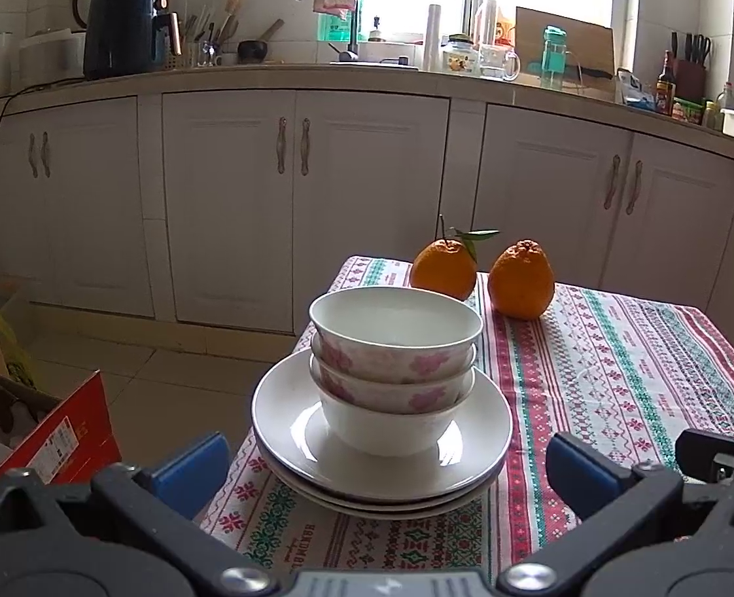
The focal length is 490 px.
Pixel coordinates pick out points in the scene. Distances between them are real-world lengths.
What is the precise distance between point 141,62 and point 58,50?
0.352 m

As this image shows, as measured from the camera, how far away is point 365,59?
1.474m

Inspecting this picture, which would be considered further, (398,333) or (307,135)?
(307,135)

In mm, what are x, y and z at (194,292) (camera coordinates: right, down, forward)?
(-506, -19, 1372)

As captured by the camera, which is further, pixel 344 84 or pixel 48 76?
pixel 48 76

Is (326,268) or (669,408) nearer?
(669,408)

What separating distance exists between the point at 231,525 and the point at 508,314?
0.408m

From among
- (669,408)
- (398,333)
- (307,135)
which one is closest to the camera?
(398,333)

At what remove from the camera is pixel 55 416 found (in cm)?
63.7

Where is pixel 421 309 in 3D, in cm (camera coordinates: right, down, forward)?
(3.9, 0.8, 35.0)

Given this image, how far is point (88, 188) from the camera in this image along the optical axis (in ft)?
4.145

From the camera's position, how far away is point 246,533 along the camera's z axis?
0.899 ft

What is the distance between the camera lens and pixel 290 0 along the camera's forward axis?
1.429 meters

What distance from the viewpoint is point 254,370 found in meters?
1.402

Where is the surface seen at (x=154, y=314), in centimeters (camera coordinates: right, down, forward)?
(-66.3, 4.5, 141.9)

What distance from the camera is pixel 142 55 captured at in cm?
114.3

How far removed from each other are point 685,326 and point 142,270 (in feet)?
4.492

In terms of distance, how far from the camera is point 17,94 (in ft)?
3.703

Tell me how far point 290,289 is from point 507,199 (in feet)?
2.049

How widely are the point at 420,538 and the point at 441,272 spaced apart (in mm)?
331

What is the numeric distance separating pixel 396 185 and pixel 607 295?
0.654 meters

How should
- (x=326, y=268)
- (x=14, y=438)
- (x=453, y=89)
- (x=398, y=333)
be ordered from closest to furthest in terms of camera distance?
(x=398, y=333), (x=14, y=438), (x=453, y=89), (x=326, y=268)

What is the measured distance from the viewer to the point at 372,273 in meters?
0.658
